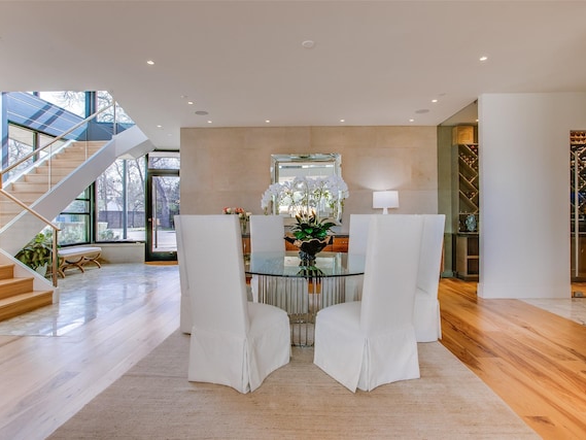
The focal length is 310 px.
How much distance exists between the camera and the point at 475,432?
1587 mm

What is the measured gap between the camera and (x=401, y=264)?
1938mm

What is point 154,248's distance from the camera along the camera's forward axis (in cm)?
756

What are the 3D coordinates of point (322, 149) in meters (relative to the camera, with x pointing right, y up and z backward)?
(0.53, 1.26, -5.68)

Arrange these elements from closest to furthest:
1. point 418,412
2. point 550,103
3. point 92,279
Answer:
point 418,412, point 550,103, point 92,279

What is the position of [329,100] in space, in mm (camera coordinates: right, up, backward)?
(497, 1682, -4438)

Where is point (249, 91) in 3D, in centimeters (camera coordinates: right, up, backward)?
(-58, 169, -409)

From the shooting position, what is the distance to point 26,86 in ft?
12.5

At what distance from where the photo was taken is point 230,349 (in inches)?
73.9

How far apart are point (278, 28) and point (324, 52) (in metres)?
0.59

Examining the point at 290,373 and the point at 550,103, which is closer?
the point at 290,373

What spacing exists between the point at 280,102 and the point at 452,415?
159 inches

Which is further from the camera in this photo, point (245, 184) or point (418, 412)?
point (245, 184)

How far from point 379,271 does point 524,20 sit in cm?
252

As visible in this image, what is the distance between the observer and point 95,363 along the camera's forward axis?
2252 mm

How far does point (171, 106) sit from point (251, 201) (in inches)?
80.1

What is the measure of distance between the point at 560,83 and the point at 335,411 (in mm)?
4748

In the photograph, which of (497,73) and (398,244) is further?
(497,73)

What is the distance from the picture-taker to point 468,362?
2.36 metres

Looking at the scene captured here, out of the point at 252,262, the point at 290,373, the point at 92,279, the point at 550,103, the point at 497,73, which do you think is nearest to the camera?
the point at 290,373

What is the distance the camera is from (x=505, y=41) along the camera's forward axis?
2989 millimetres

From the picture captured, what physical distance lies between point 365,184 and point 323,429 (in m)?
4.56

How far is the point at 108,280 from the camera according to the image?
5.23 metres
